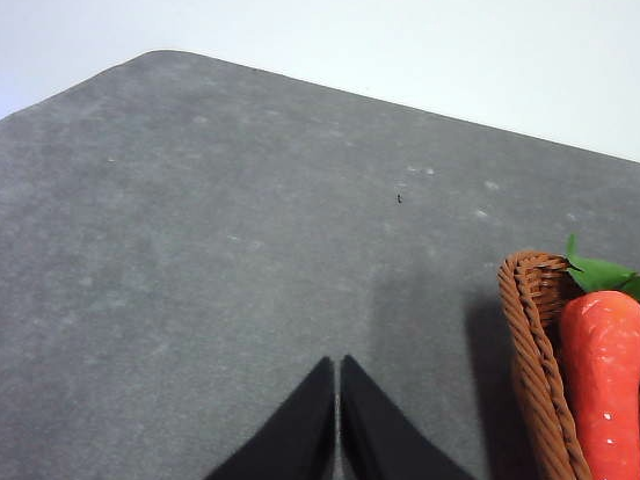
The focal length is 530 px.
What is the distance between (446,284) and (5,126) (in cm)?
38.8

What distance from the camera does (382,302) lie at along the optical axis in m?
0.354

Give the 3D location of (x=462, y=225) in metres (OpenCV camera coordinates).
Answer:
(0.127, -0.013, 0.467)

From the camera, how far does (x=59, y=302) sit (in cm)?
30.1

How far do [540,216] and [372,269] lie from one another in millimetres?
227

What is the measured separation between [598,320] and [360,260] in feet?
0.571

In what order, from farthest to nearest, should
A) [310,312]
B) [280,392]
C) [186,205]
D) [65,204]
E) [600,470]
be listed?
[186,205]
[65,204]
[310,312]
[280,392]
[600,470]

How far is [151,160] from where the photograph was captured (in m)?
0.458

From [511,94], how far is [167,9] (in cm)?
46.9

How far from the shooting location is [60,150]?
1.460 ft

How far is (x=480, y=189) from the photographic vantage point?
54.1cm

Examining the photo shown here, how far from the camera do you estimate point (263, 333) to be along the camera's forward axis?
30.9 centimetres

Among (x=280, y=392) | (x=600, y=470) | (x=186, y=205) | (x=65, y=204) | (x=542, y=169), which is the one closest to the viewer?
(x=600, y=470)

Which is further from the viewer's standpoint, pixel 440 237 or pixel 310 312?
pixel 440 237

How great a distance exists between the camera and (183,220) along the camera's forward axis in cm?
39.1

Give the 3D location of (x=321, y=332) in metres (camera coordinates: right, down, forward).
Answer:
(0.001, 0.056, 0.319)

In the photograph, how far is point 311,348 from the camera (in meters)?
0.305

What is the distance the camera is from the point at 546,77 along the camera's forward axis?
2.233 feet

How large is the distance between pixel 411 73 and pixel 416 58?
0.067ft

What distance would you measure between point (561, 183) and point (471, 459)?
0.433 metres

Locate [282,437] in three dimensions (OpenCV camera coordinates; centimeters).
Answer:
(-0.6, 3.3, 8.8)

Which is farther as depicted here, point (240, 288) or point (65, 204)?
point (65, 204)

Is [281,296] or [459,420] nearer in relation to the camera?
[459,420]
